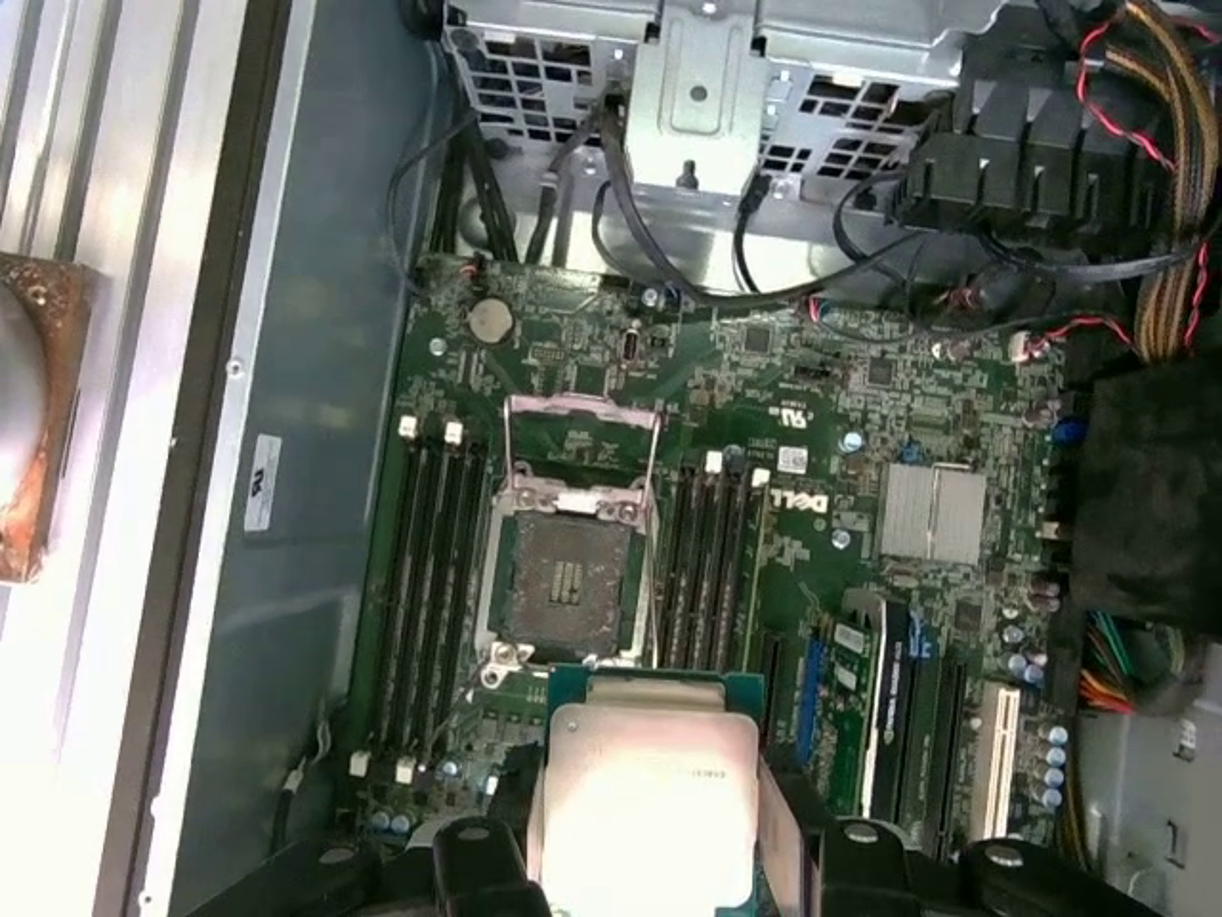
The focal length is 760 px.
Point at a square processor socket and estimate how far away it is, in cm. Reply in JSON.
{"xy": [569, 562], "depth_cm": 34.2}
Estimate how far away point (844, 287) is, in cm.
36.3
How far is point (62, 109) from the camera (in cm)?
38.0
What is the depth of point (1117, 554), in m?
0.29
